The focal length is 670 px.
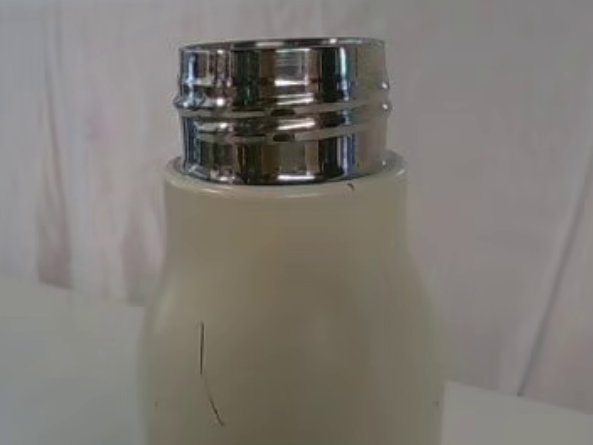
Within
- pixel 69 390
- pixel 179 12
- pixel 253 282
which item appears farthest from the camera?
pixel 179 12

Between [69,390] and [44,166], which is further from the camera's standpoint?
[44,166]

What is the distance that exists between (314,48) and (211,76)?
0.71 inches

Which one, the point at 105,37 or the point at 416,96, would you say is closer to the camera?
the point at 416,96

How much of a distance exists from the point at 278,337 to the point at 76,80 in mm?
658

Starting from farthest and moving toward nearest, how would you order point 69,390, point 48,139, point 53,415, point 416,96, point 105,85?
point 48,139 > point 105,85 > point 416,96 > point 69,390 > point 53,415

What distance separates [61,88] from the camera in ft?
2.351

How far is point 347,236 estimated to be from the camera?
0.370 feet

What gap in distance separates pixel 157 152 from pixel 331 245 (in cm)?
59.0

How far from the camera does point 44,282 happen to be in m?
0.804

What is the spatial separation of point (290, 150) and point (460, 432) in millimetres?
400

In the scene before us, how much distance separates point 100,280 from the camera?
75.9cm

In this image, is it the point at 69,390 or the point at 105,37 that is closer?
the point at 69,390

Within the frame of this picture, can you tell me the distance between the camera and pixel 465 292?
55.6 cm

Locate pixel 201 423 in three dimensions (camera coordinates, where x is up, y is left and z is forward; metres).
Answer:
(-0.037, 0.018, 0.119)

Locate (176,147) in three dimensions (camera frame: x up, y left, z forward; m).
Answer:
(0.074, 0.120, 0.667)

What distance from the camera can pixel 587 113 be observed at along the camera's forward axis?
0.489 m

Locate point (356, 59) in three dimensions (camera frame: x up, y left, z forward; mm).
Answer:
(27, -10, 114)

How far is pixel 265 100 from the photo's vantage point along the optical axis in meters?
0.112

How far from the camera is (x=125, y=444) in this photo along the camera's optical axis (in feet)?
1.422

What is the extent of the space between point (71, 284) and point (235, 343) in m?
0.720

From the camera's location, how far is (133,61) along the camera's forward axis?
667 mm

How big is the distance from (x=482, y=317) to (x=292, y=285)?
1.556 feet
